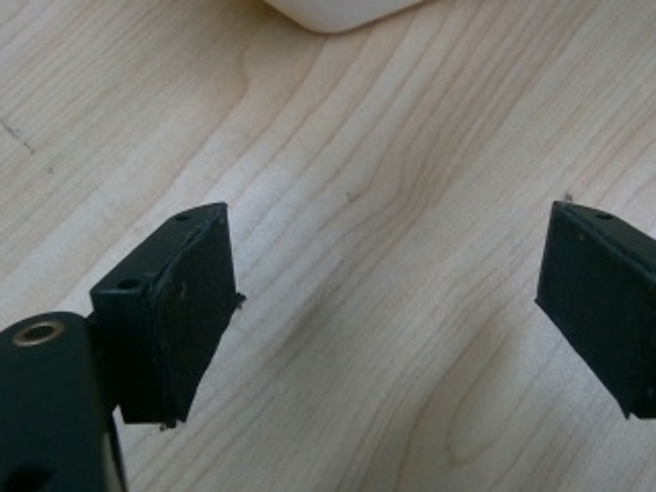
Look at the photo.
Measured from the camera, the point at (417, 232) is 13 centimetres away.
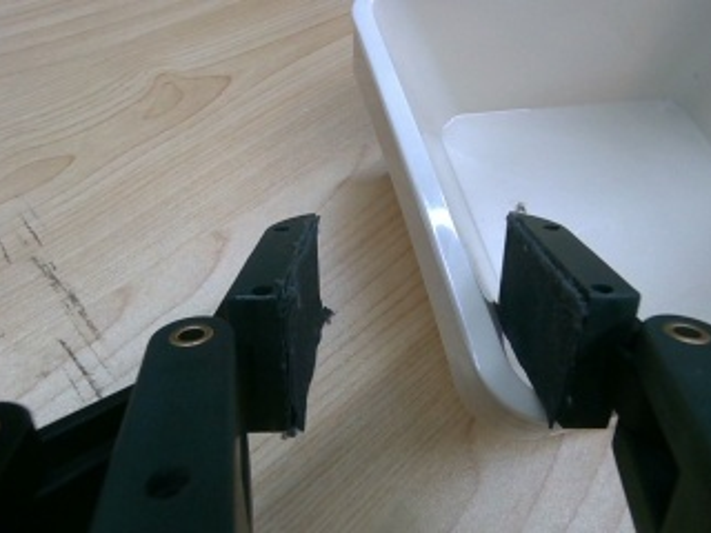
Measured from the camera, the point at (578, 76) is 20 centimetres away.
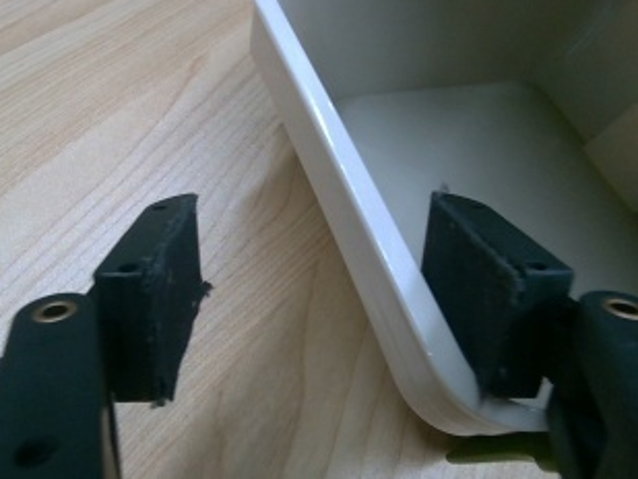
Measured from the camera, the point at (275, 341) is 14 centimetres away.
